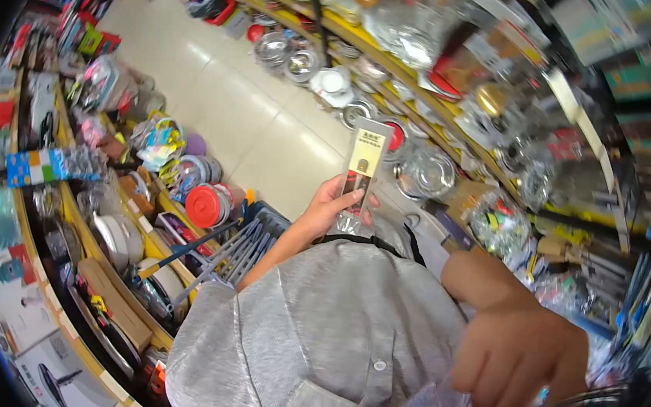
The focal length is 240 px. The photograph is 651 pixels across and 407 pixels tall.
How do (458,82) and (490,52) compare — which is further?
(458,82)

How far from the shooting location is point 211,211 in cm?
113.6

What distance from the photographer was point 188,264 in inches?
39.35

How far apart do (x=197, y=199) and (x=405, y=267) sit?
45.04 inches

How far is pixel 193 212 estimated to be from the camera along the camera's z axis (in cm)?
113.0

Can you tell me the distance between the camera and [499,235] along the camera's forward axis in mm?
807

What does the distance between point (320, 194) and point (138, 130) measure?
5.911 feet

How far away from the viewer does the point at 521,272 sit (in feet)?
2.592

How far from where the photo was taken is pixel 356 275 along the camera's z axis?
0.339 meters

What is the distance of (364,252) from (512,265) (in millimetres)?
909

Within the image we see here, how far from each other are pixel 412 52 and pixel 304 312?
2.224 ft

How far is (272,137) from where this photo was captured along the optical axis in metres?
1.511

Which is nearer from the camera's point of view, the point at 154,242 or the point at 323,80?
the point at 154,242

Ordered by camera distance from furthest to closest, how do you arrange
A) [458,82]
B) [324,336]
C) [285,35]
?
[285,35] > [458,82] > [324,336]

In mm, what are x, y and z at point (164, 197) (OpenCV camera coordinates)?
(-924, -27, 1157)

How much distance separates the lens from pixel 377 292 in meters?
0.301

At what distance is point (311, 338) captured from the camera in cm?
22.3

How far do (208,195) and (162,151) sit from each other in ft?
1.287

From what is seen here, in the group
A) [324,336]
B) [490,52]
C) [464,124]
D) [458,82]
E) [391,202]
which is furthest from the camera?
[391,202]

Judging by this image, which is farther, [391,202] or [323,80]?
[391,202]

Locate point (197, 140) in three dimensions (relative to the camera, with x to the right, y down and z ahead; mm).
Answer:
(-844, -405, 1382)

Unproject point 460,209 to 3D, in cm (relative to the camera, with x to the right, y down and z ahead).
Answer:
(62.1, 3.3, 98.9)

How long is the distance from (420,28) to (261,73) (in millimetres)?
1241
